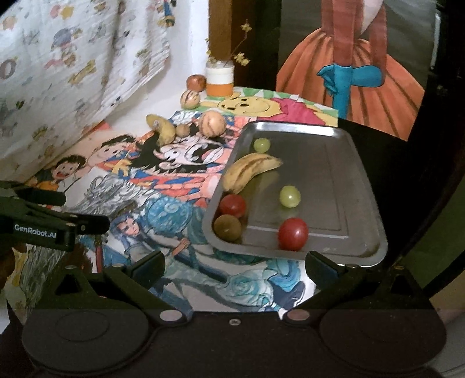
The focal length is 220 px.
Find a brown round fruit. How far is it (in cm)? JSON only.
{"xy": [227, 227], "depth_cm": 21.6}
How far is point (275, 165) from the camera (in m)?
0.308
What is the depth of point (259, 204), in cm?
26.5
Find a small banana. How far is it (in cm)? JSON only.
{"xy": [250, 171], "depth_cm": 26.8}
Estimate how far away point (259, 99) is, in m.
0.563
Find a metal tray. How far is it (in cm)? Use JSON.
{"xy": [334, 174], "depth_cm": 30.0}
